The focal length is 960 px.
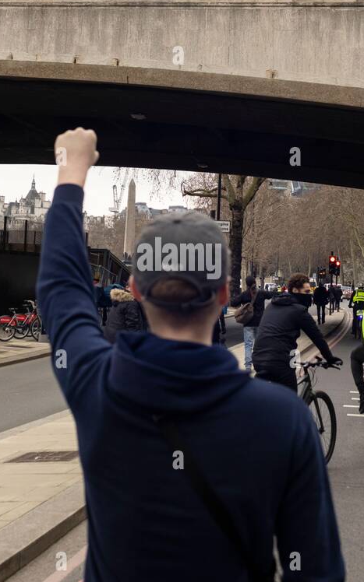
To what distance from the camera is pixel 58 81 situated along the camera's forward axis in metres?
28.8

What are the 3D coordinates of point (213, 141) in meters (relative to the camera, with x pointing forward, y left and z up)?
(37.78, -1.23, 5.89)

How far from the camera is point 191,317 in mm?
2006

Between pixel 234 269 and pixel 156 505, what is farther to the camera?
pixel 234 269

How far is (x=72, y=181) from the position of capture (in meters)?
2.29

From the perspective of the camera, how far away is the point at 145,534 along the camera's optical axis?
6.32ft

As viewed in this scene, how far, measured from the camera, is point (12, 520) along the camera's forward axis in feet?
23.0

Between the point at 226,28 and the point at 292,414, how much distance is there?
89.5ft

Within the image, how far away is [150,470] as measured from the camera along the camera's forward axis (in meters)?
1.91

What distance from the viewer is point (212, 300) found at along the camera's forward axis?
80.1 inches

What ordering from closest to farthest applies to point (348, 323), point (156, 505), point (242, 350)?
point (156, 505) < point (242, 350) < point (348, 323)

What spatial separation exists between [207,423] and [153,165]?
43991mm

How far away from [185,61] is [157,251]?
27.0 metres

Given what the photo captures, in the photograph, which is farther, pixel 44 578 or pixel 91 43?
pixel 91 43

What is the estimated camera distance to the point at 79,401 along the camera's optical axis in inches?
80.3

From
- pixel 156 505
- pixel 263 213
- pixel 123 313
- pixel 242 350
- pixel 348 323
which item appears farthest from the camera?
pixel 263 213

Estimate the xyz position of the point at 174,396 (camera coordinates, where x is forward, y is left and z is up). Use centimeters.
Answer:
(187, 2, -21)

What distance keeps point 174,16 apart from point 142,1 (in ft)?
3.59

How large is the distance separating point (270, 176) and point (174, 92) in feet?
51.5

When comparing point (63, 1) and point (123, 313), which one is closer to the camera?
point (123, 313)

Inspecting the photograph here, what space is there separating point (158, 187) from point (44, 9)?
30.0 meters

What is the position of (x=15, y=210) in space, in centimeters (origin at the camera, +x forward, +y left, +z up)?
(5209, 909, 439)

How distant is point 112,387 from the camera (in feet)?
6.39
